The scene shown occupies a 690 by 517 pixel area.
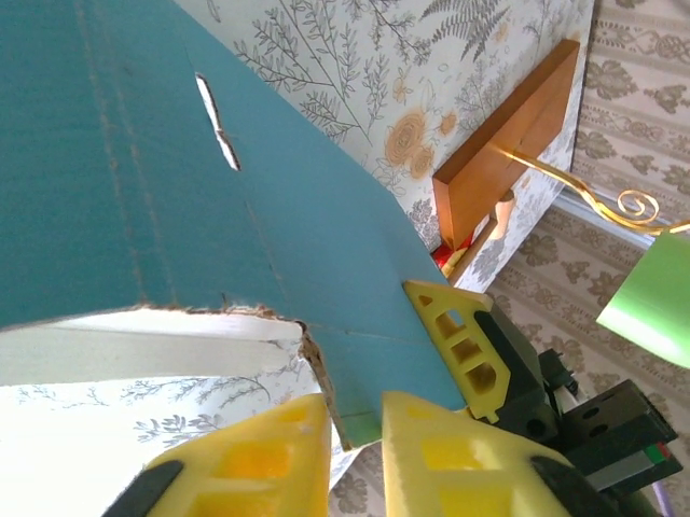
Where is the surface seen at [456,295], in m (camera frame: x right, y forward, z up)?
(0.043, 0.168, -0.015)

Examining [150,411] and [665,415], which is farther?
[665,415]

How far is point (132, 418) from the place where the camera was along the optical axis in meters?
0.270

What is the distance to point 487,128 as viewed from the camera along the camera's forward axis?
1.285ft

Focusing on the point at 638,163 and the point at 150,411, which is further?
the point at 638,163

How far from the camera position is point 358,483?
2.421 feet

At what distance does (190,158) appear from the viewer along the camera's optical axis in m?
0.091

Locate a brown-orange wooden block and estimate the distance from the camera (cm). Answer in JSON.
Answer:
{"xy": [507, 135], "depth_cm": 40.6}

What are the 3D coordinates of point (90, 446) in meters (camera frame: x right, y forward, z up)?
(-0.160, 0.256, -0.116)

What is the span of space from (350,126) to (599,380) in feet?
2.072

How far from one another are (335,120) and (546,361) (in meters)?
0.187

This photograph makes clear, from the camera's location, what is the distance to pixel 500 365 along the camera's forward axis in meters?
0.149

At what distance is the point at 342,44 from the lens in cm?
22.9

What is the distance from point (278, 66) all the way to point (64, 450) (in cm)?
24.9

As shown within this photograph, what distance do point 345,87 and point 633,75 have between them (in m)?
0.435

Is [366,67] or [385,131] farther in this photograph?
[385,131]

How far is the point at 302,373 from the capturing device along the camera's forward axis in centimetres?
40.6

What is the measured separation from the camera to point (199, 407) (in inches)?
12.47
